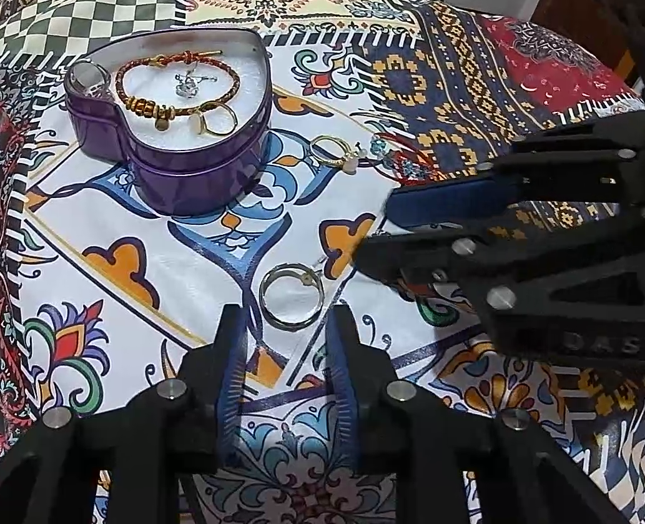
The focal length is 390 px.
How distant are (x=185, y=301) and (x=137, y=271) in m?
0.023

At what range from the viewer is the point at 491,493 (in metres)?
0.061

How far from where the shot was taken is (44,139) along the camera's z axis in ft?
0.479

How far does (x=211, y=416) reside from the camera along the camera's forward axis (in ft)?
0.246

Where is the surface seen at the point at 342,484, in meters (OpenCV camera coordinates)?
(0.008, 0.069, 0.105)

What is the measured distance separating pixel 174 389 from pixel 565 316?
9.0cm

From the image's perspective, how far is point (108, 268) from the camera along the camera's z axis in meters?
0.128

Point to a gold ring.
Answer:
[328,150]

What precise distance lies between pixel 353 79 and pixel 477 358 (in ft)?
0.590

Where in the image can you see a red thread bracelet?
(405, 160)

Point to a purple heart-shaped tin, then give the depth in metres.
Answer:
[187, 175], 0.127 metres

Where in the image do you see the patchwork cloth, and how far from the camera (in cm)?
[137, 268], 12.8 cm

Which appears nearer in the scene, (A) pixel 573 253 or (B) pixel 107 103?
(A) pixel 573 253

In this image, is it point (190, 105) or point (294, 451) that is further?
point (190, 105)

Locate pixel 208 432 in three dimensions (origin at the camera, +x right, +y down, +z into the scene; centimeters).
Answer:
(-2.3, 3.6, 7.1)

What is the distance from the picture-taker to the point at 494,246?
0.110m

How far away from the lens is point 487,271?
0.338 feet

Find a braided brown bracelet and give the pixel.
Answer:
[137, 102]

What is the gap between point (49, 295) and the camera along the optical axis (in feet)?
0.394

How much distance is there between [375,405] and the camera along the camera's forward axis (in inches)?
3.07

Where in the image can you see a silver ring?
[290,296]

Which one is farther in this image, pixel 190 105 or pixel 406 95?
pixel 406 95

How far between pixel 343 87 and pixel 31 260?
0.194 metres
